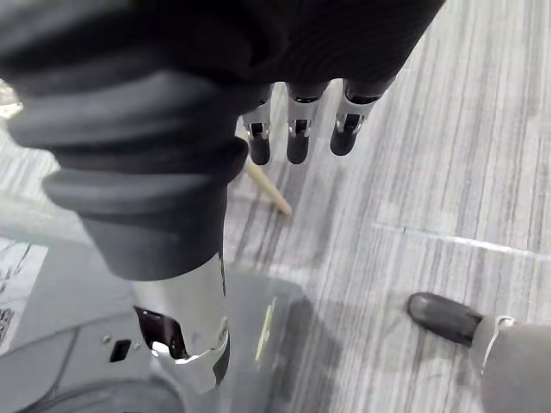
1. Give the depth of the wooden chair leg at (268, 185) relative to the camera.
The range from the camera to the wooden chair leg at (268, 185) is 61.3 cm.
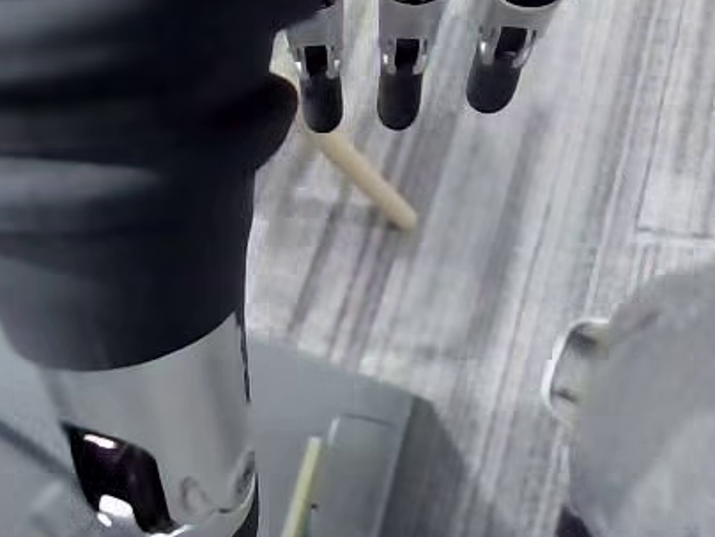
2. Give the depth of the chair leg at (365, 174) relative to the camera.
The range from the camera to the chair leg at (365, 174) is 51.9 cm.
